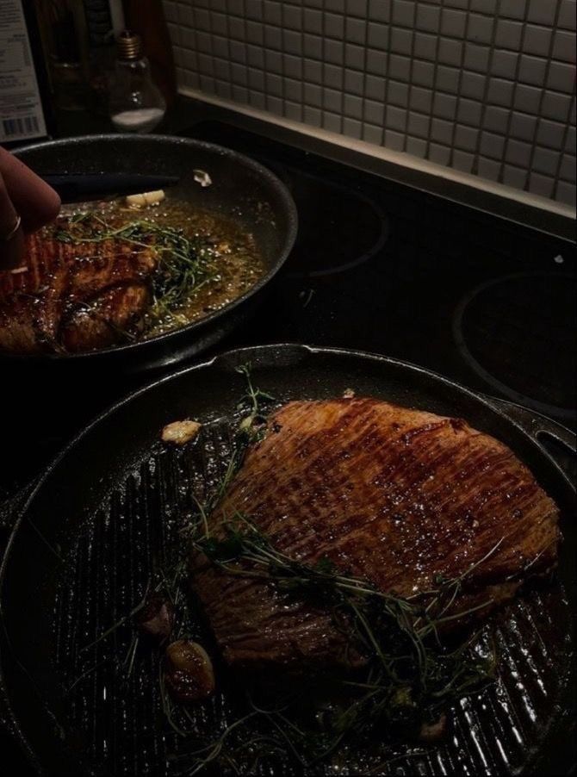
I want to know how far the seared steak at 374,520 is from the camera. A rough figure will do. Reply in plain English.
64 centimetres or so.
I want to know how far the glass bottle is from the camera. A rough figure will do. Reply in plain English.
102 centimetres, roughly.
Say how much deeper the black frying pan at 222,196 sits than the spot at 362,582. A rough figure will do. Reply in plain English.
by 32 centimetres
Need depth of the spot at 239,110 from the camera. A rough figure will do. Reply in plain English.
About 108 centimetres.
